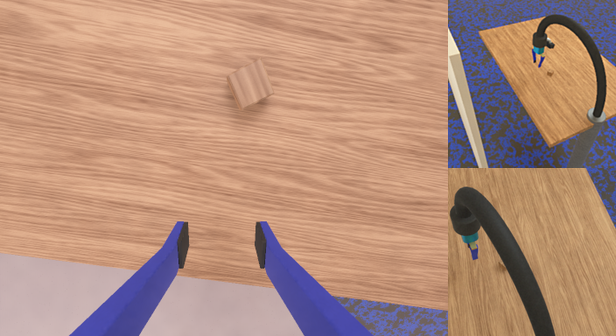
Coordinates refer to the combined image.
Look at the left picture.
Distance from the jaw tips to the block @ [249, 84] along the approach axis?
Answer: 69 mm
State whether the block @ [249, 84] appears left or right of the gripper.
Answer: right
